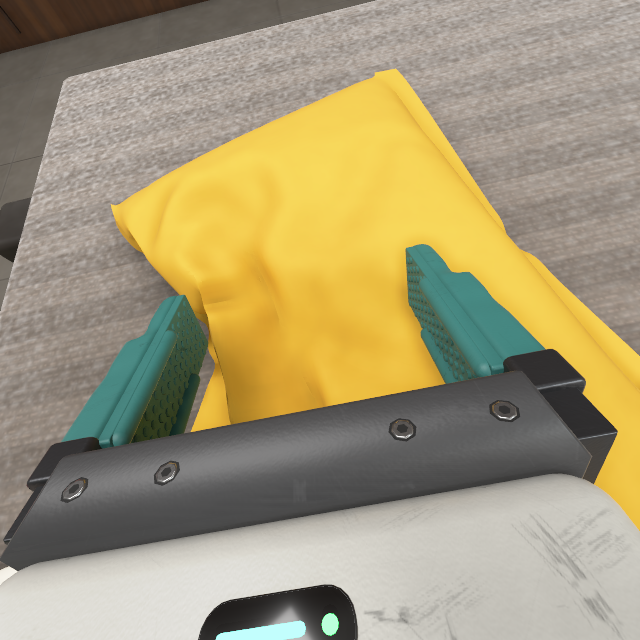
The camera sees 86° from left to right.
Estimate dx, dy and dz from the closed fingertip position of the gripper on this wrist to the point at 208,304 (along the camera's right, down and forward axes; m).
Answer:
(-0.052, 0.001, 0.034)

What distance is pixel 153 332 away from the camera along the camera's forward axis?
124mm

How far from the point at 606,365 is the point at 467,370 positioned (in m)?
0.082

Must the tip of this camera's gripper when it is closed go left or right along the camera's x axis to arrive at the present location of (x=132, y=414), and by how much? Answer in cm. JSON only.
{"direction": "left", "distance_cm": 4.2}

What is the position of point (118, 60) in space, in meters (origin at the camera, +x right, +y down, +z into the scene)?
(-0.798, -1.027, 1.357)

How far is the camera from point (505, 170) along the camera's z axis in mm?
242

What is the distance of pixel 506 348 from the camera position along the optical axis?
84 mm

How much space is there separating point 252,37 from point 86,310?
32.7cm

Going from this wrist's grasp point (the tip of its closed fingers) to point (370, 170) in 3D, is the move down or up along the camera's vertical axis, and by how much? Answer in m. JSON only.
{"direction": "up", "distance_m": 0.078}

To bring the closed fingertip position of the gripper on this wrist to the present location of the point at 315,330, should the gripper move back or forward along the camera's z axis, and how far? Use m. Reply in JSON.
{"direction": "forward", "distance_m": 0.029}

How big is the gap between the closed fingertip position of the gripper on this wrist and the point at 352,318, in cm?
2.9

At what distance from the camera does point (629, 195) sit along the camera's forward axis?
0.221m

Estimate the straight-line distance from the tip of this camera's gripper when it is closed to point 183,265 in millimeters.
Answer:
77

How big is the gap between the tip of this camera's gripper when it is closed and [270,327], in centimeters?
4.3

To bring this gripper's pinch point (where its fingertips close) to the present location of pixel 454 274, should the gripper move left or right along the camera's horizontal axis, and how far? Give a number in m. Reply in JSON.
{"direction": "right", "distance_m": 0.054}

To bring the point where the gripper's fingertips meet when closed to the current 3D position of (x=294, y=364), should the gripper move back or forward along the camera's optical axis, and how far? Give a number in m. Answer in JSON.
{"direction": "forward", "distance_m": 0.027}

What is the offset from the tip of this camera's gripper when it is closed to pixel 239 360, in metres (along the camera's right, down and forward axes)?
(-0.031, 0.030, 0.016)

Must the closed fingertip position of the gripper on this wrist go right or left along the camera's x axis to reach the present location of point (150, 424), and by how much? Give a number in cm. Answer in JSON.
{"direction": "left", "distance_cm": 4.3}

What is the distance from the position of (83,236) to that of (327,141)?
204 mm

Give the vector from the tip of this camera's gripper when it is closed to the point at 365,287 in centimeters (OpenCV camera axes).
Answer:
(3.1, -0.6, 1.3)
